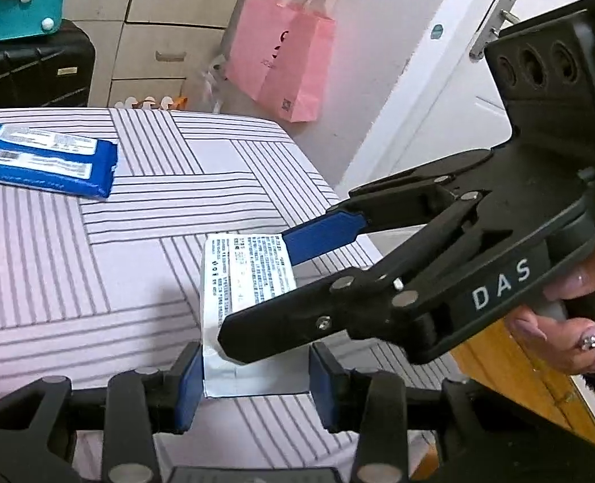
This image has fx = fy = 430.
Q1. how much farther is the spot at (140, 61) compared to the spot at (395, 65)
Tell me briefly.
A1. I'd say 29.7 centimeters.

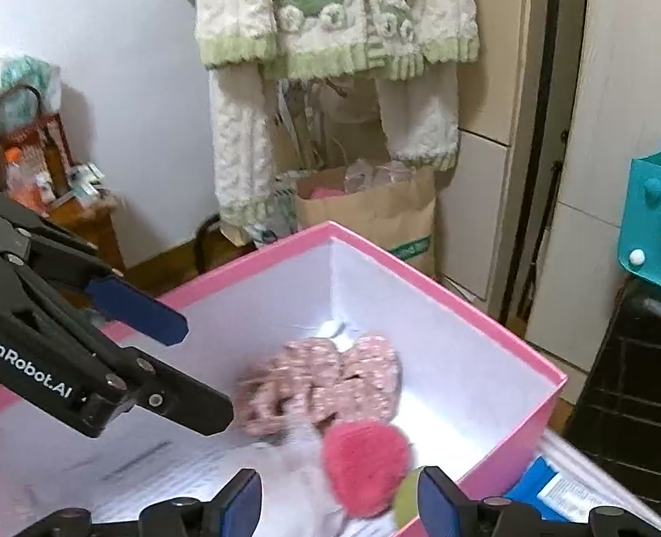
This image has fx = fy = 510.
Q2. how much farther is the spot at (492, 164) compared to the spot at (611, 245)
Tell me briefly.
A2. I'd say 25.6 centimeters.

